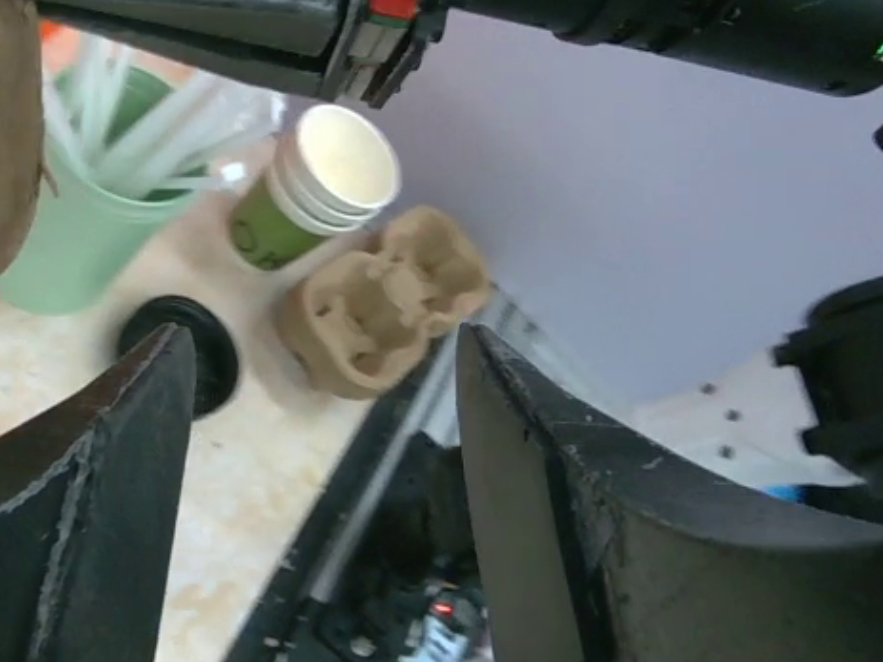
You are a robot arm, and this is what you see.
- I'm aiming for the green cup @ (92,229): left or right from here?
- Left
